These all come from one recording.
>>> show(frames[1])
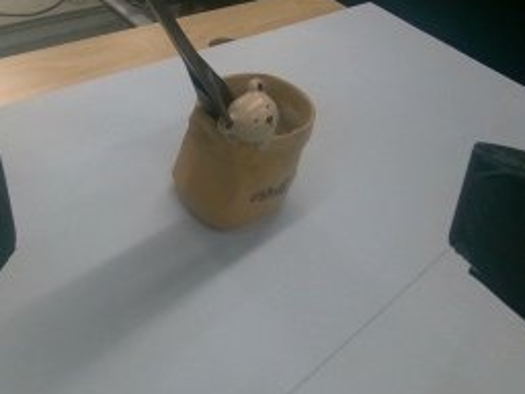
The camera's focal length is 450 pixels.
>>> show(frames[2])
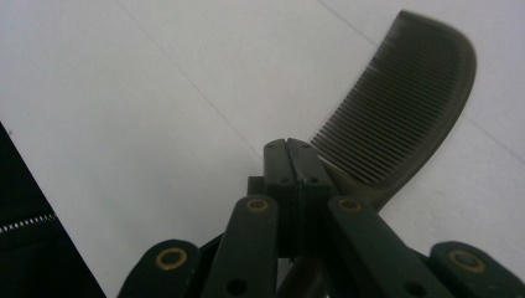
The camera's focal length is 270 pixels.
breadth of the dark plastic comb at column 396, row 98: 0.052 metres
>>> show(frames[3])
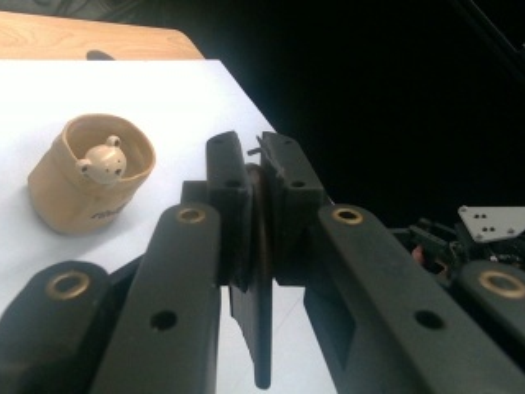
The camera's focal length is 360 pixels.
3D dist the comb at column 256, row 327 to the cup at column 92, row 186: 0.194 metres
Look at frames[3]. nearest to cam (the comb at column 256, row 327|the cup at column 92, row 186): the comb
